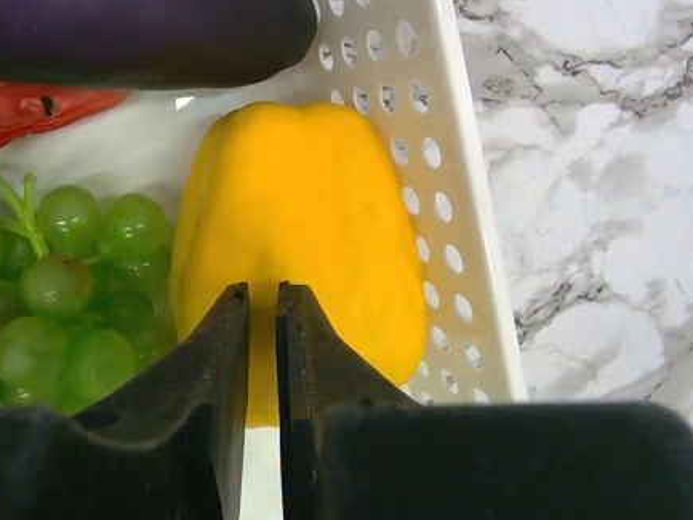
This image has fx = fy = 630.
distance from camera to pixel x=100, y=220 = 17.5 centimetres
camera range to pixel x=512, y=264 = 27.3 centimetres
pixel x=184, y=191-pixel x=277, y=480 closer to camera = Pixel x=184, y=191
